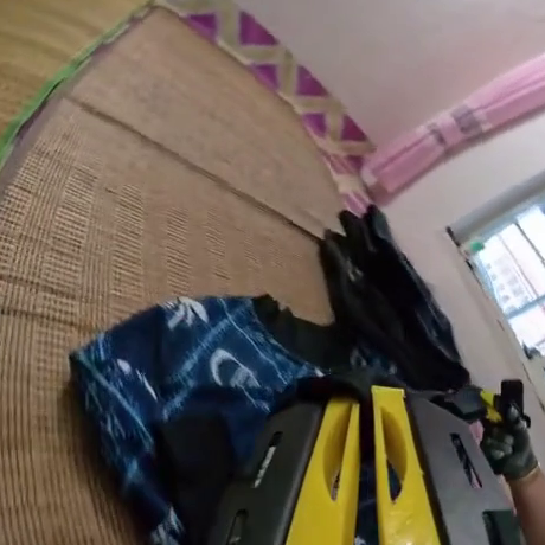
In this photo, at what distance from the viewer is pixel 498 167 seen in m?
1.904

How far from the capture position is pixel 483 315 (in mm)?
1588

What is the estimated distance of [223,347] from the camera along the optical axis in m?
0.431

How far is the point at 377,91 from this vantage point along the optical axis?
2.253 meters

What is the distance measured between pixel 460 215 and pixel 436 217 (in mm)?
161

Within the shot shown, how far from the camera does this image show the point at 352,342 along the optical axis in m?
0.697

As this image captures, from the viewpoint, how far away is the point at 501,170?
188.0 cm

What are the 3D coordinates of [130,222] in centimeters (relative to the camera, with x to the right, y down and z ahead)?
(-19.9, -7.9, 47.4)

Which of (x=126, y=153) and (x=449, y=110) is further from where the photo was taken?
(x=449, y=110)

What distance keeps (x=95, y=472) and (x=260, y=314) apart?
336 mm

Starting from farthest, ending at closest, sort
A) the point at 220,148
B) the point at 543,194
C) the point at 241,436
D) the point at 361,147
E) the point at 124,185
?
the point at 361,147
the point at 543,194
the point at 220,148
the point at 124,185
the point at 241,436

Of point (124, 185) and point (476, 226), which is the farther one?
point (476, 226)

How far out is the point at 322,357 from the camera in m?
0.586

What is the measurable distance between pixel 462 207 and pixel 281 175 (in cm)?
145.8

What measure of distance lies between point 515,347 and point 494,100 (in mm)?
1740

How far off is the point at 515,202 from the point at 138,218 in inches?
88.06

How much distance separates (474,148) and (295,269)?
2075 mm

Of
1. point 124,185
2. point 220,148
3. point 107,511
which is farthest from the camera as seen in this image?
point 220,148

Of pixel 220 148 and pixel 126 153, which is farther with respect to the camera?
pixel 220 148

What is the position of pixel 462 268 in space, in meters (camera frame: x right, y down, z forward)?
(1.104, -0.079, 1.796)

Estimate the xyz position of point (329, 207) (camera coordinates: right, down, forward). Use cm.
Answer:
(21.0, -25.3, 130.9)

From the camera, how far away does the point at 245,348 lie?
0.462 meters

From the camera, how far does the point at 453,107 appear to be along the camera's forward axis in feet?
7.237
